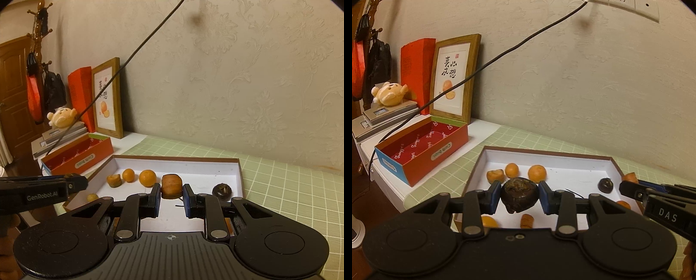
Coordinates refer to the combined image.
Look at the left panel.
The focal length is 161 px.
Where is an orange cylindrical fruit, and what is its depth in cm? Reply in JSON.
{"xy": [171, 186], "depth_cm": 13.6}
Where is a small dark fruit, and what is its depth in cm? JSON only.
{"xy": [221, 192], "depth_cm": 27.9}
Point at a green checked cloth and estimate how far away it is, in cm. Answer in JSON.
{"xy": [290, 185], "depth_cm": 28.0}
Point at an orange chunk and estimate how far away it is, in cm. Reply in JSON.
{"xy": [114, 180], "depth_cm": 35.1}
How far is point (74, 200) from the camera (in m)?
0.276
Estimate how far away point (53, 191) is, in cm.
10.7
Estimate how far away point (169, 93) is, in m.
0.518
